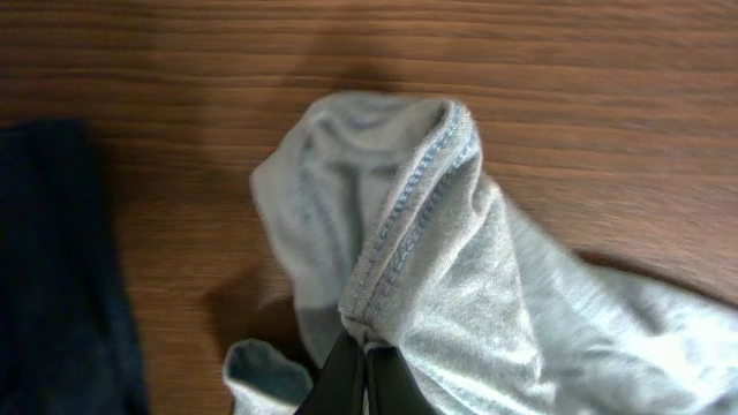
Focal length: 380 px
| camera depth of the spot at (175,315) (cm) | 13.8 |
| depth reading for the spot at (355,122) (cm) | 11.8 |
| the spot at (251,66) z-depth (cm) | 12.2 |
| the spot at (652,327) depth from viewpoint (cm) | 12.4 |
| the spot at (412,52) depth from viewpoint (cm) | 11.8 |
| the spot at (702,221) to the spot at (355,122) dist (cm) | 11.6 |
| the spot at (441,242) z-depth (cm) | 11.3 |
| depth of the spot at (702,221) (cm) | 11.9 |
